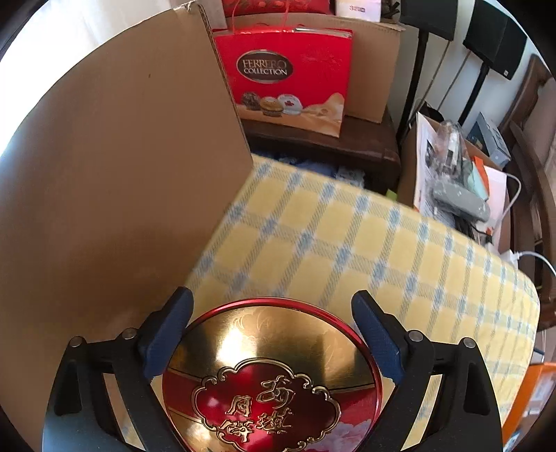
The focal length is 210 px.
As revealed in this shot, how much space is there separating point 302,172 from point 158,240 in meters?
0.13

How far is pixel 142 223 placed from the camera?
92 mm

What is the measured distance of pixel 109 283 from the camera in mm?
80

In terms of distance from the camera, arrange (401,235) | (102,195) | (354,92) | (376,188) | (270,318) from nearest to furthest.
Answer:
1. (102,195)
2. (270,318)
3. (401,235)
4. (354,92)
5. (376,188)

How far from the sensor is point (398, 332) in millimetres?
70

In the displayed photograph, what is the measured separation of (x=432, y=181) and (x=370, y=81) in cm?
25.3

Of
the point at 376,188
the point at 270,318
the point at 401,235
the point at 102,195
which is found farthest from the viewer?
the point at 376,188

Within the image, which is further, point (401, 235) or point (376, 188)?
point (376, 188)

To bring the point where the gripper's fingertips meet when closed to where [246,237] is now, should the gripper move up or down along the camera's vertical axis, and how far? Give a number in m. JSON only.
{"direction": "up", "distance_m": 0.032}

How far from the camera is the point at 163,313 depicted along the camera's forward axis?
3.19 inches

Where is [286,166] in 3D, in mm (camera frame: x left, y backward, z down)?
(-12, -183, -57)

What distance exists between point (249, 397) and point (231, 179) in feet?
0.47

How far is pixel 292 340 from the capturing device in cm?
8.6

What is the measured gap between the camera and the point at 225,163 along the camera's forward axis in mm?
141

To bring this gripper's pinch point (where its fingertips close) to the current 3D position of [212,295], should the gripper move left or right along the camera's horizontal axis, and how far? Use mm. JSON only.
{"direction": "left", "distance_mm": 44}

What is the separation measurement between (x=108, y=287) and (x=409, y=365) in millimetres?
133

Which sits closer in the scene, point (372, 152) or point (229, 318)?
point (229, 318)

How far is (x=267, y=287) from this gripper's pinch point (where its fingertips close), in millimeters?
15

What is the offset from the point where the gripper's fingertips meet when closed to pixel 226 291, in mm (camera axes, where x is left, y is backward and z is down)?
(34, -15, 7)

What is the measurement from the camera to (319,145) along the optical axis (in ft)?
1.43

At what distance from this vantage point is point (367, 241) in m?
0.15

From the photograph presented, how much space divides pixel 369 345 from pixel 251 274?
0.301ft

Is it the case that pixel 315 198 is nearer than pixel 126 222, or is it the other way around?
pixel 126 222

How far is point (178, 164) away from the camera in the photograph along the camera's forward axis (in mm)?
101

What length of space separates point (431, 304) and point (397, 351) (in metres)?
0.10

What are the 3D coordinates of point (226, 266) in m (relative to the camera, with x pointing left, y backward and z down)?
(0.034, -0.152, 0.026)

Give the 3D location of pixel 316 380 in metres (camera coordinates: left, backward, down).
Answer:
(-0.019, -0.077, 0.067)
